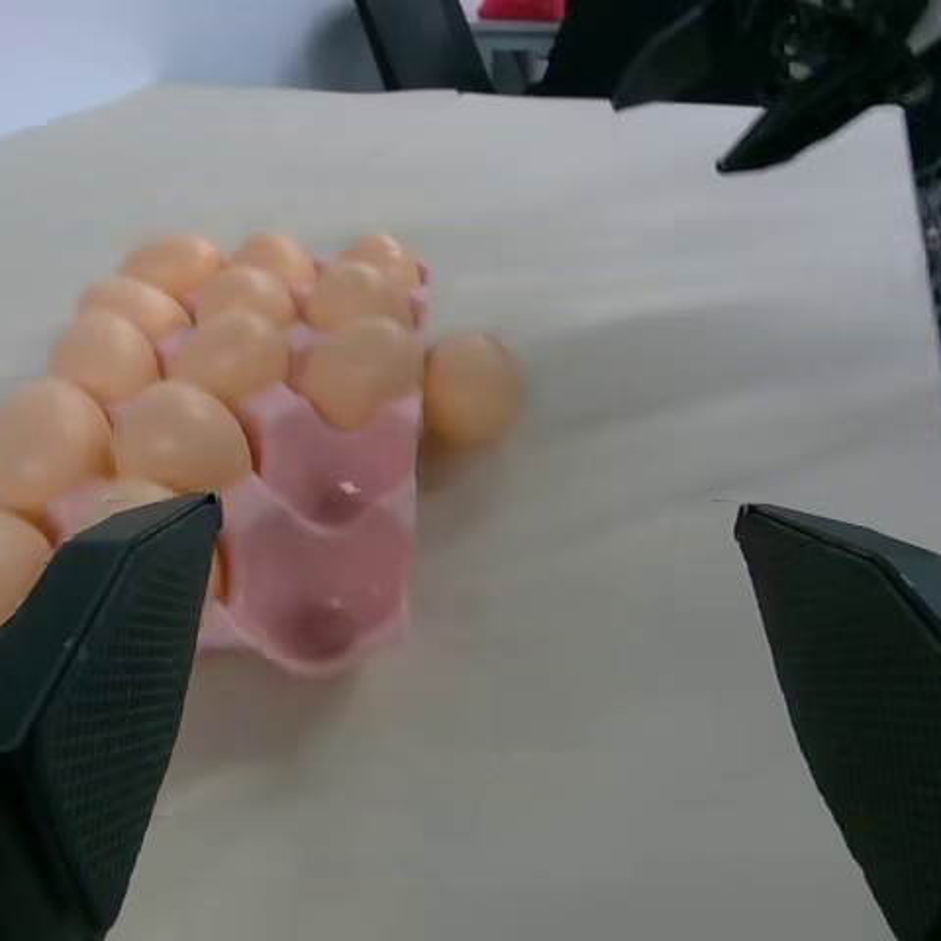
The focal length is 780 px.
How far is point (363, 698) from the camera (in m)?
0.211
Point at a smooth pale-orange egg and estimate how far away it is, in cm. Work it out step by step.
Location: (473, 383)
Endpoints: (473, 332), (473, 444)
Span in pixels = 444 - 332 = 112 px
Actual span ≈ 4.1 cm
Depth = focal length · actual span / span in pixels = 780 · 4.1 / 112 = 28.6 cm
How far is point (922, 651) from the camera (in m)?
0.066
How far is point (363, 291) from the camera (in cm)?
29.2
